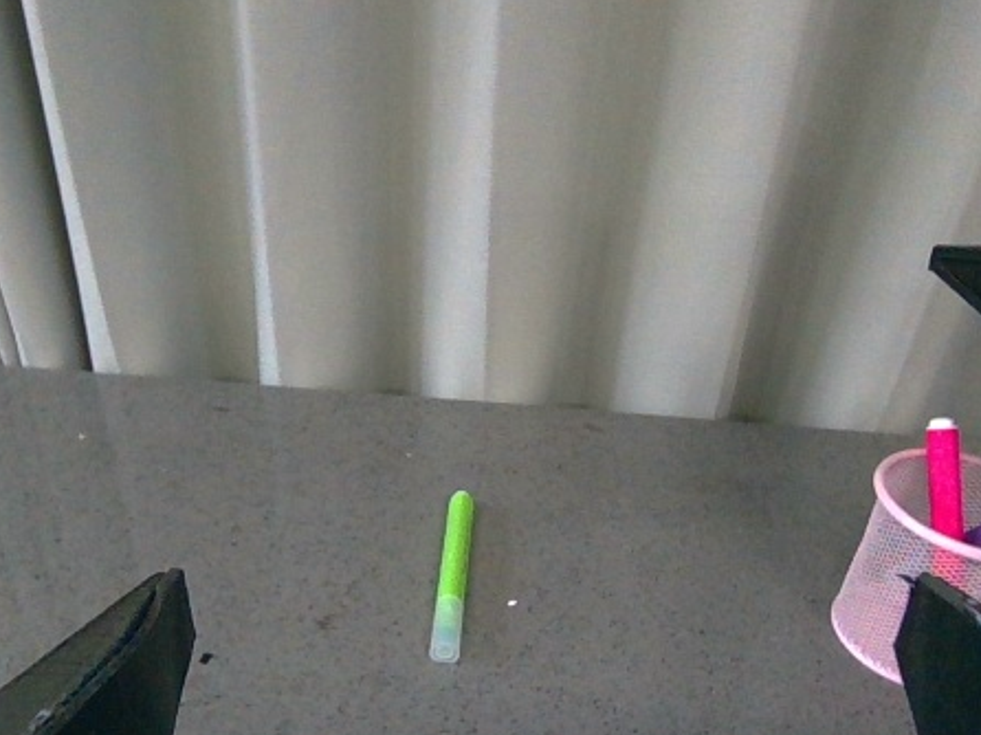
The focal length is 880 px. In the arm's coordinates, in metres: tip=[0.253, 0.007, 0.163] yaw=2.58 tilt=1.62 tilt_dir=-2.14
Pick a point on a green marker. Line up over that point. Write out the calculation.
Green marker: pixel (445, 643)
Going straight down, the gripper lands: below the image
Offset right in the image: about -0.006 m
Offset up in the image: about 0.275 m
Image right, in the arm's axes = (cos(yaw), sin(yaw)) = (cos(2.58), sin(2.58)) = (-0.846, 0.533)
Image up, in the arm's axes = (-sin(yaw), cos(yaw)) = (-0.533, -0.846)
Move = offset right * image right + offset up * image up = -0.006 * (-0.846, 0.533) + 0.275 * (-0.533, -0.846) = (-0.141, -0.236) m
New position = tip + move = (0.253, 0.007) + (-0.141, -0.236) = (0.112, -0.229) m
Length of the move = sqrt((-0.141)^2 + (-0.236)^2) = 0.275 m
Lined up before the move (within 0.02 m)? 0.275 >= 0.02, so no
